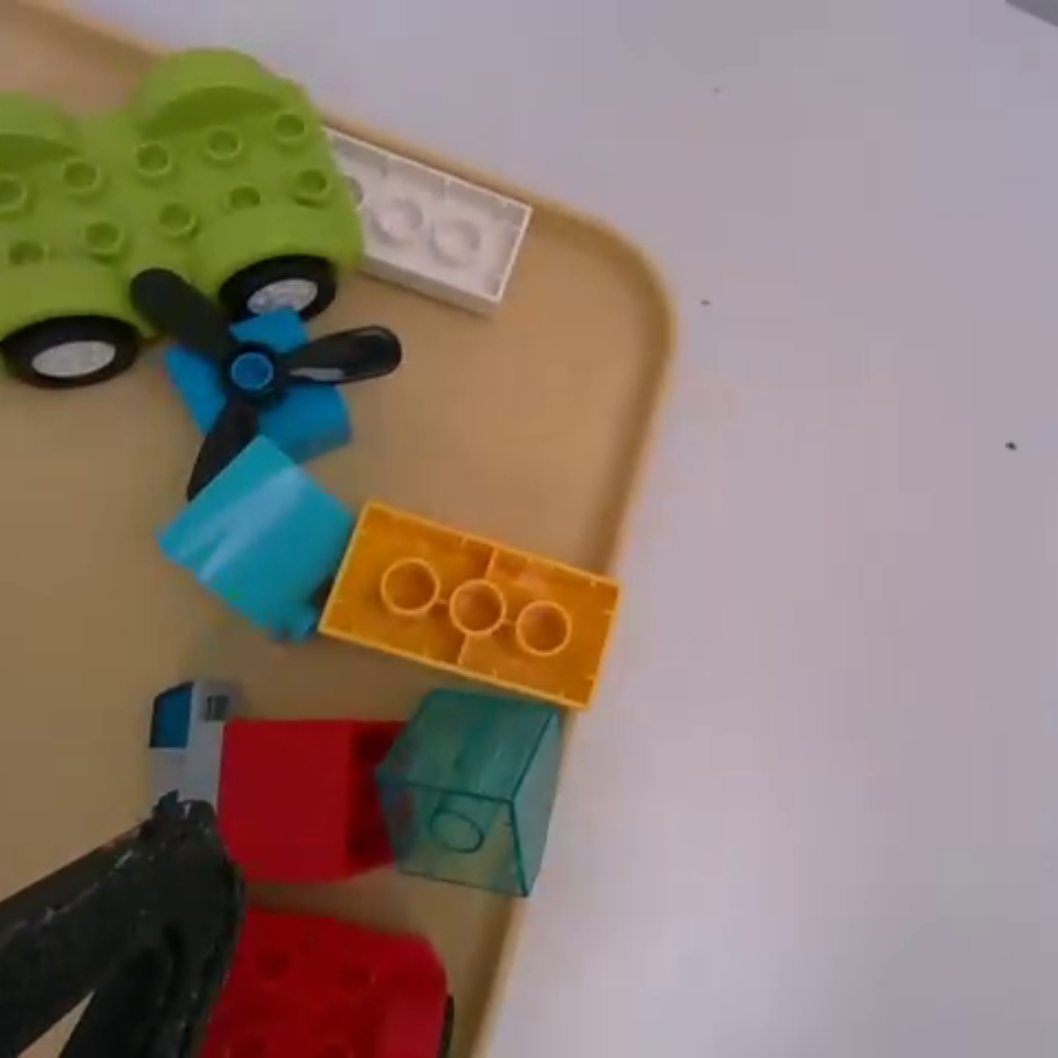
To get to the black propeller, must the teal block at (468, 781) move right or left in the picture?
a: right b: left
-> b: left
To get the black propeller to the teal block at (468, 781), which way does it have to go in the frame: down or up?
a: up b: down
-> b: down
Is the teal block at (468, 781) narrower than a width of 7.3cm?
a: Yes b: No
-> a: Yes
